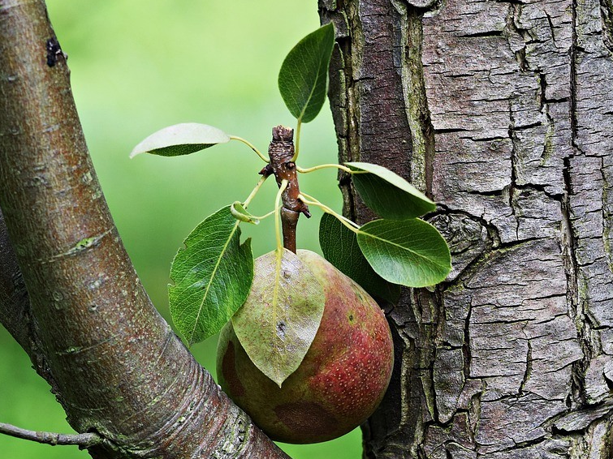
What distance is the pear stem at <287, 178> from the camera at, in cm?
57.8 centimeters
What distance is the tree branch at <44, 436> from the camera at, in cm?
50.4 centimeters
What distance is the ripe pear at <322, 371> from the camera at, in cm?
56.1 centimeters
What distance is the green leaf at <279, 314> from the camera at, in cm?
55.7 centimeters
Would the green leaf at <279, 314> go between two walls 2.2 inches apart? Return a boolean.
true
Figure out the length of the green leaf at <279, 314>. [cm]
5.2 centimeters
